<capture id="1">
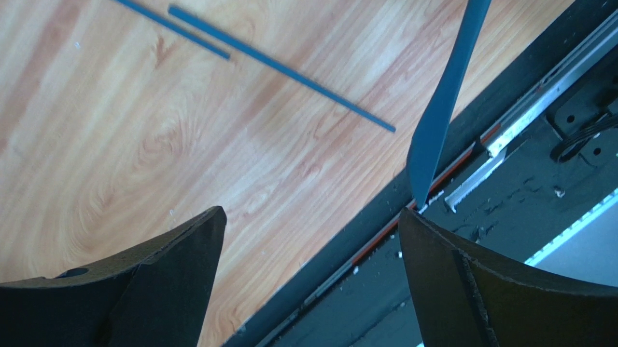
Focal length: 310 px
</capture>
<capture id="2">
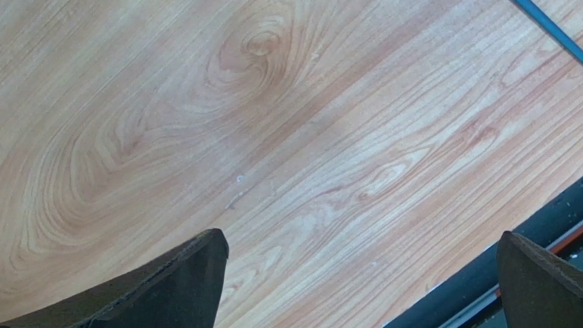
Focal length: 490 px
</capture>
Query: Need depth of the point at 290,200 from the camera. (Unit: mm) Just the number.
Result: 262
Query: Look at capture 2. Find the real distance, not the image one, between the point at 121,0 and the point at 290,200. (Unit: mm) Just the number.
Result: 122
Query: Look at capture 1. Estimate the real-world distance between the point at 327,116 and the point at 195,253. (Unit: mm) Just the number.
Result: 166
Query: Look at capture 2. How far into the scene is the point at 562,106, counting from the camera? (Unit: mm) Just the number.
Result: 242
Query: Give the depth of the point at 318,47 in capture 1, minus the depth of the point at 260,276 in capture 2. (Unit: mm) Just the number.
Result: -45
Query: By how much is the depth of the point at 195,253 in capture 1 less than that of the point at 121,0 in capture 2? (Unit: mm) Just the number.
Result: 121
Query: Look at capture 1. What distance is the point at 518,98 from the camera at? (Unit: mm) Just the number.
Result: 261
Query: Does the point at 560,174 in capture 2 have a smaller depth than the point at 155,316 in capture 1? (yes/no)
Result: no
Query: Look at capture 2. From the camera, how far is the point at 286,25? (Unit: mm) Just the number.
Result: 233
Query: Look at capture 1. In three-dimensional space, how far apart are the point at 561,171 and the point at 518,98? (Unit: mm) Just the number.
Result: 74
